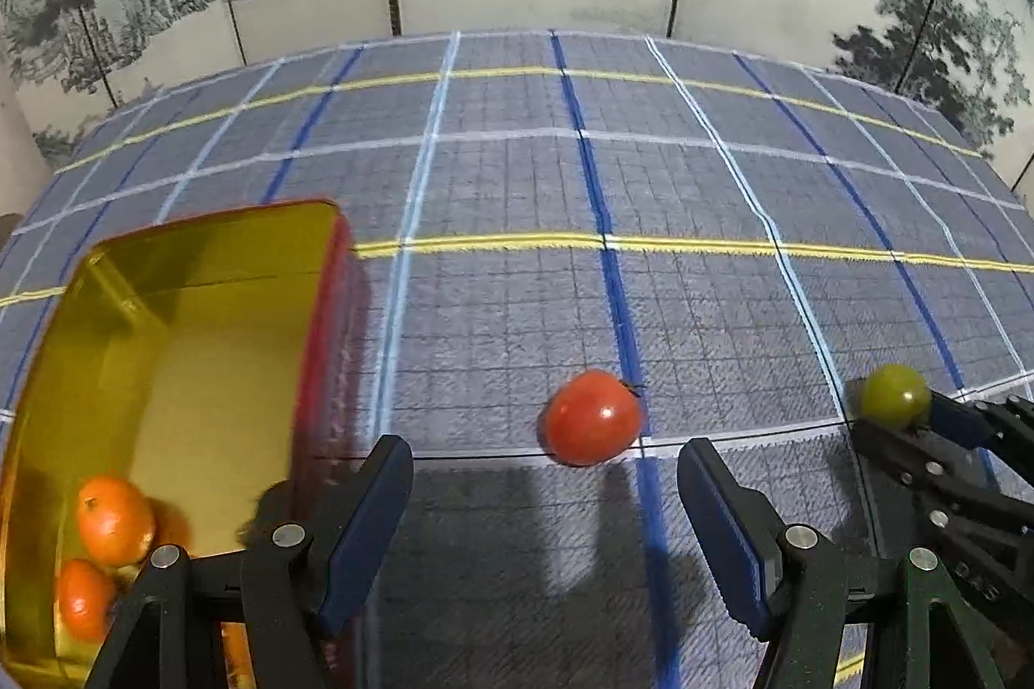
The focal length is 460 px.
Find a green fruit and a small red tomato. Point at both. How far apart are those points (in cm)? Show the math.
Green fruit: pixel (896, 396), depth ≈ 15.1 cm
Small red tomato: pixel (592, 417), depth ≈ 14.9 cm
Offset across the image ≈ 13.4 cm
Depth offset = 15.1 − 14.9 = 0.2 cm
Total distance = √(offset across the image² + depth offset²) = √(13.4² + 0.2²) = 13.4 cm
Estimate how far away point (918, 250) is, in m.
0.25
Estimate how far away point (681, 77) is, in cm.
37.0
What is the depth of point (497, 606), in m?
0.13
